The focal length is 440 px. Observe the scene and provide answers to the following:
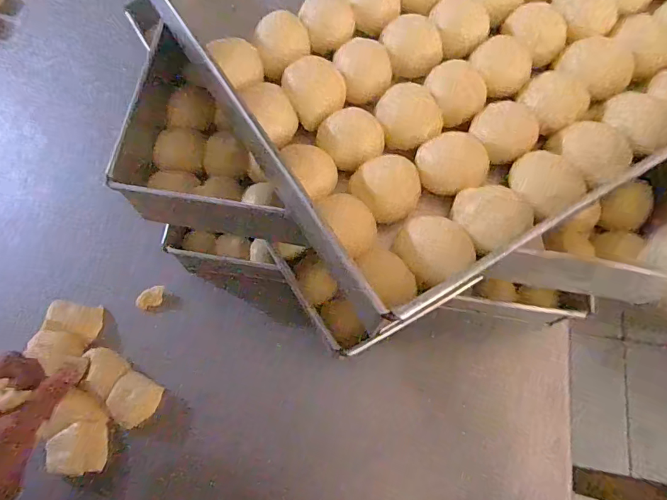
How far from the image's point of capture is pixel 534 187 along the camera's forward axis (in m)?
0.288

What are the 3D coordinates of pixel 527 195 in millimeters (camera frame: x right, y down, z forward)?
(116, -32, 283)

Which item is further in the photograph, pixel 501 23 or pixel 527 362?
pixel 527 362

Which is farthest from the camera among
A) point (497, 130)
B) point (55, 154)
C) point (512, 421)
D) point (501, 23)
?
point (55, 154)

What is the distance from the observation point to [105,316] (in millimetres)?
461

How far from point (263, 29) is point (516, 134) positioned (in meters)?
0.188

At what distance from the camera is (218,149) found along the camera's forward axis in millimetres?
369

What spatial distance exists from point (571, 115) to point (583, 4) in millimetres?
99

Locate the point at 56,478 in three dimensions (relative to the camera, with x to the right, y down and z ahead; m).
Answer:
(-0.262, 0.216, 0.387)

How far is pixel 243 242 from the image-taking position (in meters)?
0.468

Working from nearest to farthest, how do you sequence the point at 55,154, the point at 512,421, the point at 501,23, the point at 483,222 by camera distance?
the point at 483,222 < the point at 501,23 < the point at 512,421 < the point at 55,154

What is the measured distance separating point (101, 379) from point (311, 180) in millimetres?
307

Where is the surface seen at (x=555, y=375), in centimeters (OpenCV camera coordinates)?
(22.2, 12.7, 46.1)

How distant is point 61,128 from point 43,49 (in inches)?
5.27

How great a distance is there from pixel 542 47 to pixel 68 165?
0.502 m

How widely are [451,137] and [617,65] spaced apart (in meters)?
0.135

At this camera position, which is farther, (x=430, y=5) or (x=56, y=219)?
(x=56, y=219)

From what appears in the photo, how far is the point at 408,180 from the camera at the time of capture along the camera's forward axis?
0.966 ft

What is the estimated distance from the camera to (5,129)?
1.774 ft

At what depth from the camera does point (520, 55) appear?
335 mm

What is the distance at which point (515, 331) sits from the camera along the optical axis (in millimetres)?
476

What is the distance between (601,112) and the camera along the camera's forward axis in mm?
318

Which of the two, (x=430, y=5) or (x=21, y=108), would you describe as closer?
(x=430, y=5)
